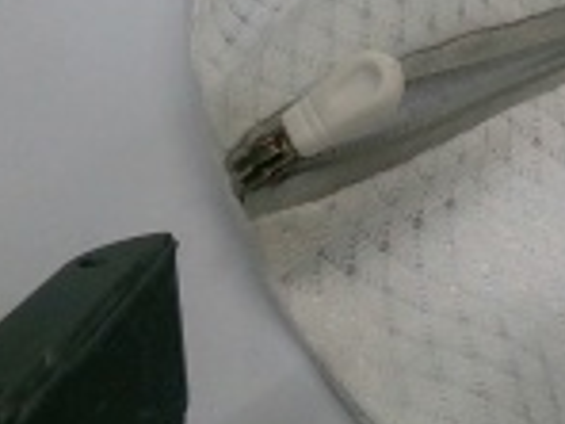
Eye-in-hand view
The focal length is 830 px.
Guess how far the point at <475, 364> is from the lens.
Answer: 4.9in
How far is the point at <356, 120> from me, looking through this camera?
Answer: 4.9in
The point at <513, 372> from the point at <330, 280>, distance?
Answer: 1.3in
So is the point at <330, 280> further from the camera than 2in, would you say? (Y/N)
Answer: Y
